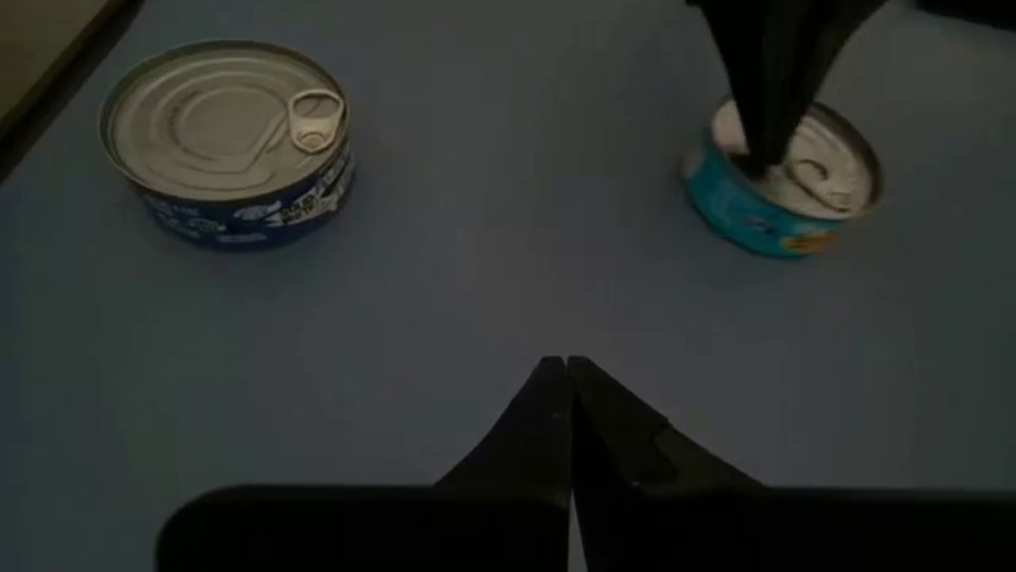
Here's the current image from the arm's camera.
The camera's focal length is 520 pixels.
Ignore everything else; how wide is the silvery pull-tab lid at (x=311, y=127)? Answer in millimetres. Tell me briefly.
18 mm
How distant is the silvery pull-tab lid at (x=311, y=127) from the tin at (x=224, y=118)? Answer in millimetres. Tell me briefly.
32 mm or so.
